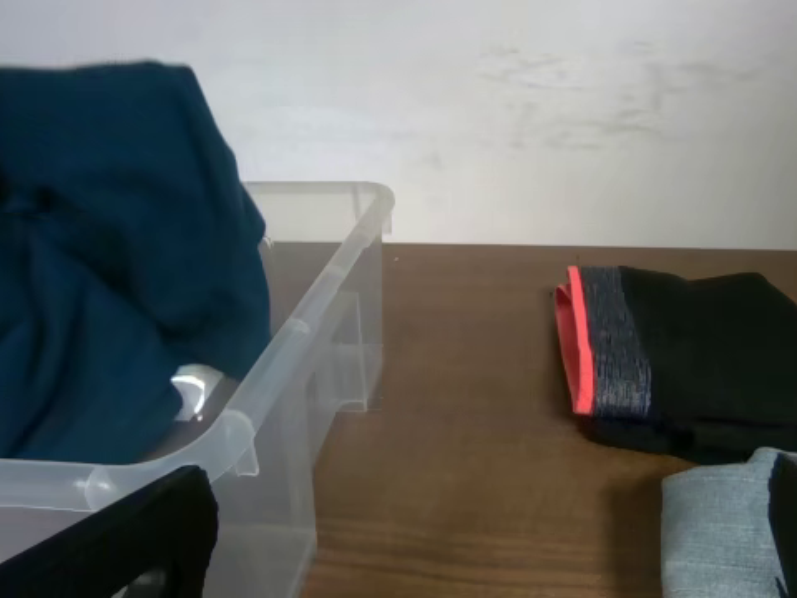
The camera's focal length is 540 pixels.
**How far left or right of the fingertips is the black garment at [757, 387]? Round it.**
Right 19 cm

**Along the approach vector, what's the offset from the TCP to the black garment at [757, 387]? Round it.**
23 cm

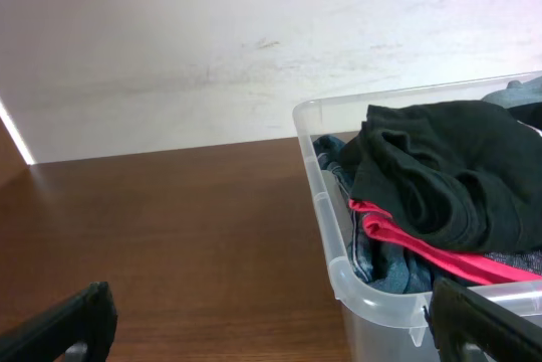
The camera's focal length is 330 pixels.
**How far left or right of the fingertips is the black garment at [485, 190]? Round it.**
Right 12 cm

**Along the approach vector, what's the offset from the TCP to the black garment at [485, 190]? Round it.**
10 cm

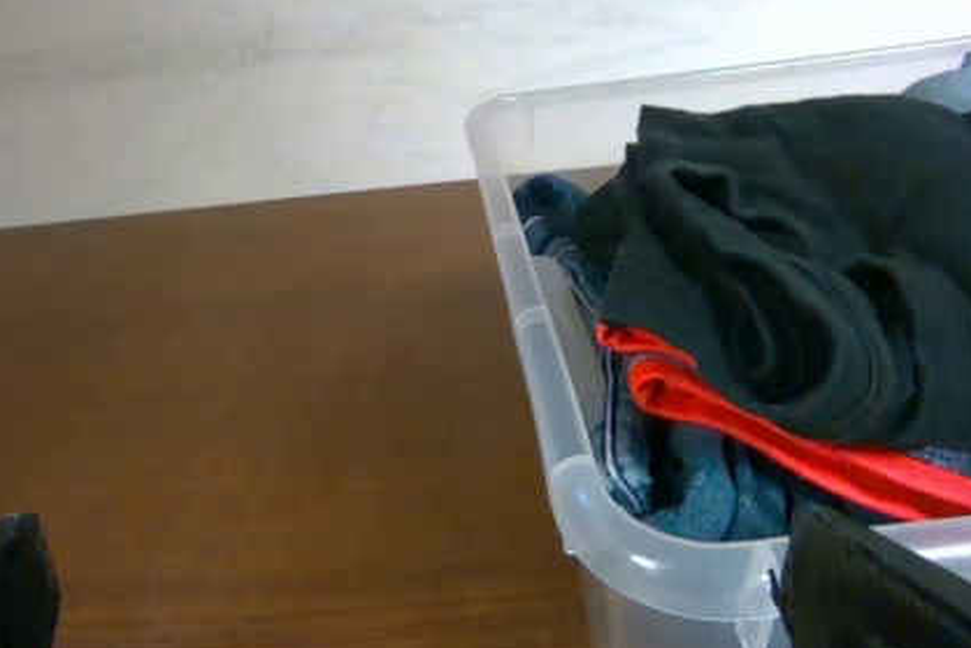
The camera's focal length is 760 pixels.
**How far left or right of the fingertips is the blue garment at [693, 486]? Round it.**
Right 7 cm

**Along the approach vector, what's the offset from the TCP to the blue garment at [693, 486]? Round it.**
8 cm

